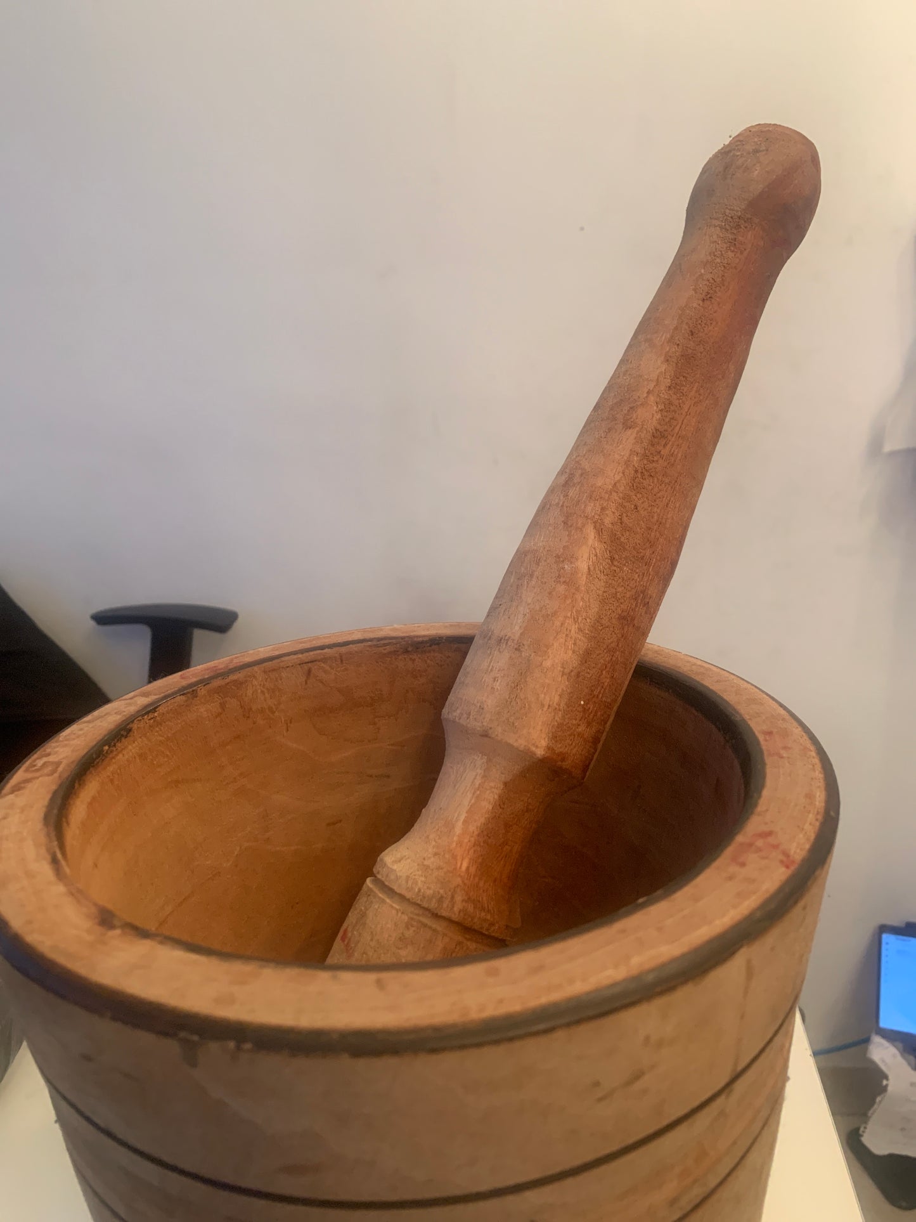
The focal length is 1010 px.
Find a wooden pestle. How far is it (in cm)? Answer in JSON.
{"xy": [591, 571], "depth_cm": 26.0}
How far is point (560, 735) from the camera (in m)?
0.254
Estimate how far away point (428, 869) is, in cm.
25.4
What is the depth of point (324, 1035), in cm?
16.7
